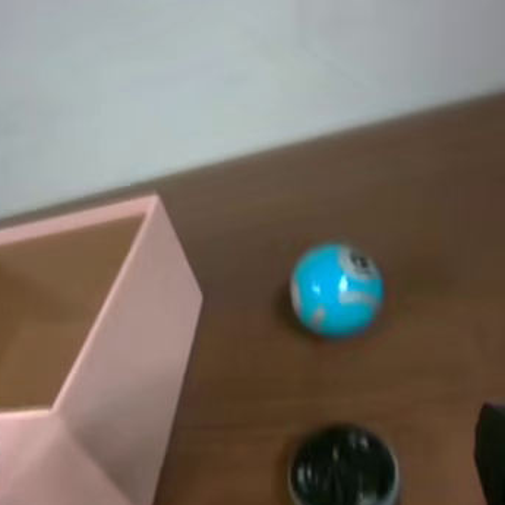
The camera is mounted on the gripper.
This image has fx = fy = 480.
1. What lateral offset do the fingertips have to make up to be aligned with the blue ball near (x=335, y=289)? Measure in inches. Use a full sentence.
To line the gripper up with the blue ball near (x=335, y=289), it needs to move 2.7 inches to the right.
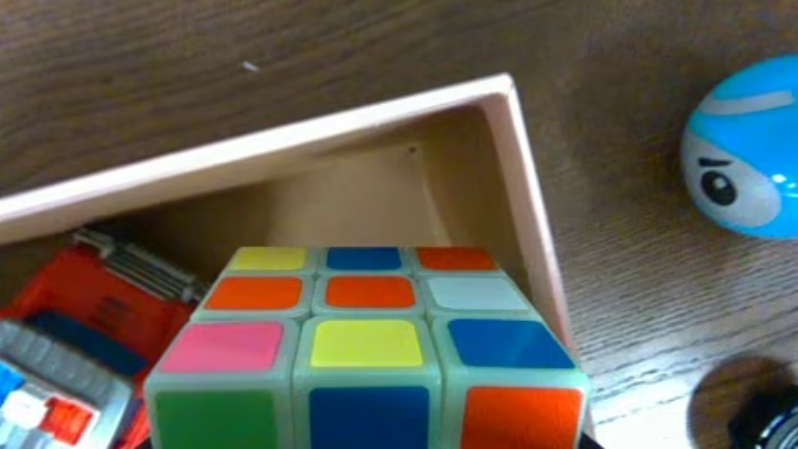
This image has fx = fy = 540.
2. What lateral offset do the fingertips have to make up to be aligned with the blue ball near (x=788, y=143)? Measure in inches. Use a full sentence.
To line the gripper up with the blue ball near (x=788, y=143), it needs to move 5.0 inches to the right.
